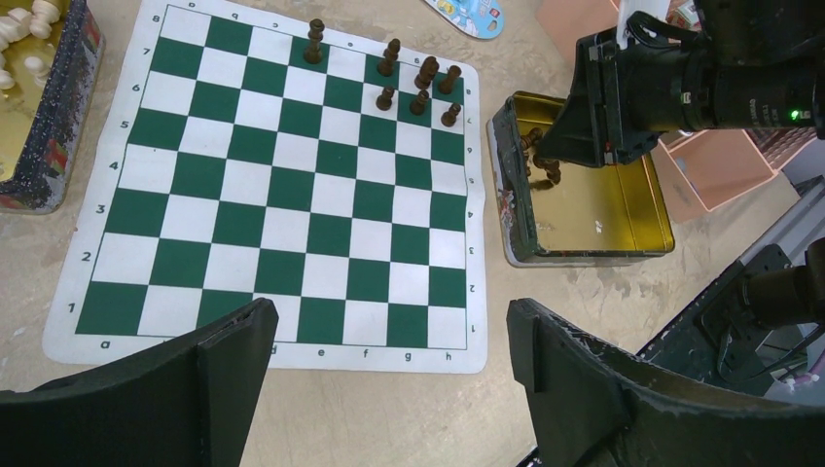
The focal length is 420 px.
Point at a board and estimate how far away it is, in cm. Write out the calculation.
Position in the image: (293, 197)
Endpoints: (91, 180), (482, 190)
Size in pixels = sqrt((482 - 91)^2 + (190 - 180)^2) = 391 px
Actual size ≈ 33.6 cm
Distance from the camera = focal length * actual size / size in pixels = 420 * 33.6 / 391 = 36.1 cm
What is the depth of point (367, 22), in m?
0.449
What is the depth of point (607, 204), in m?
0.476
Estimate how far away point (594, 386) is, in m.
0.083
